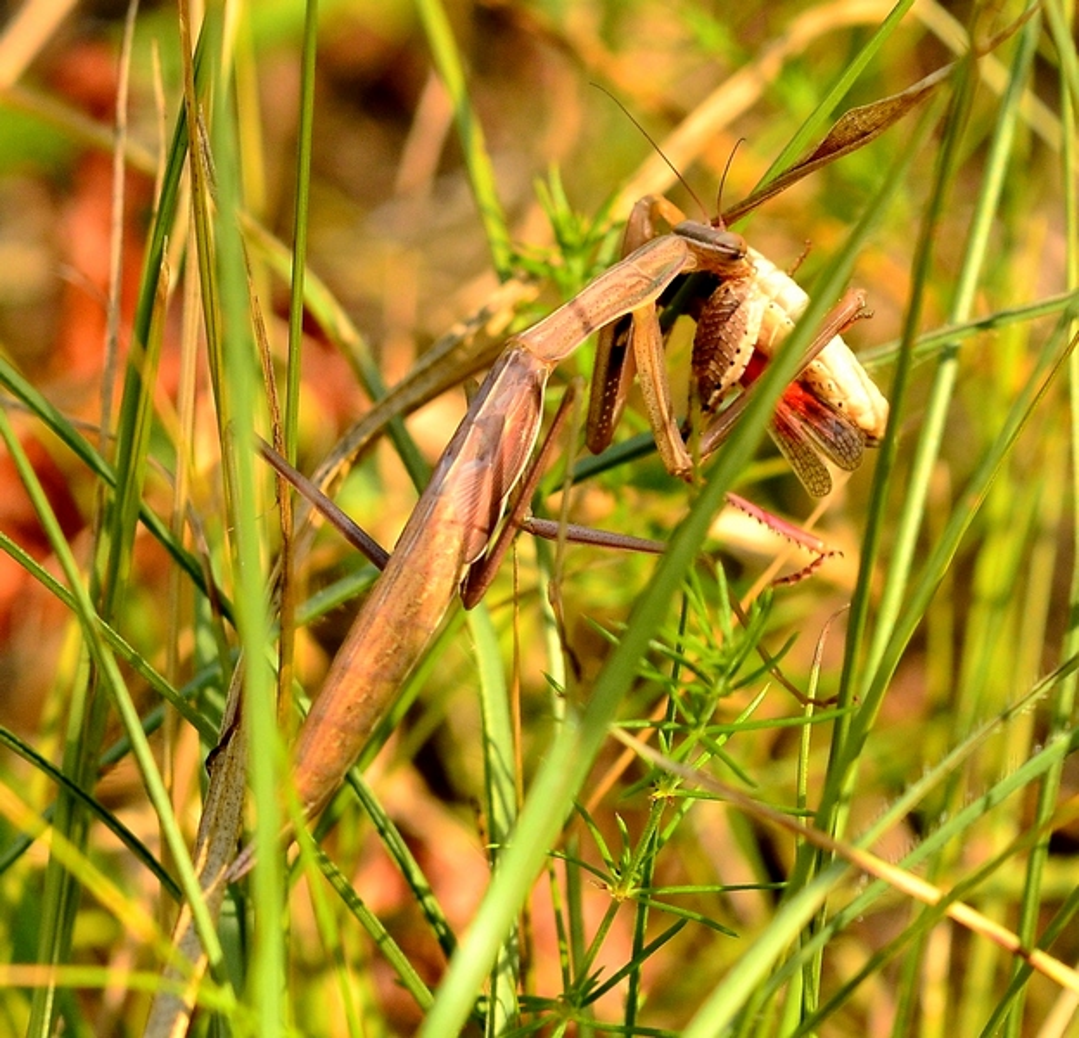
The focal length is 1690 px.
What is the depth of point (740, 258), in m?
0.15
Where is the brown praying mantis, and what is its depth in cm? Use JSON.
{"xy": [514, 438], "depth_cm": 14.9}
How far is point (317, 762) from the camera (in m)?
0.14
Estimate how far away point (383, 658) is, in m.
0.14
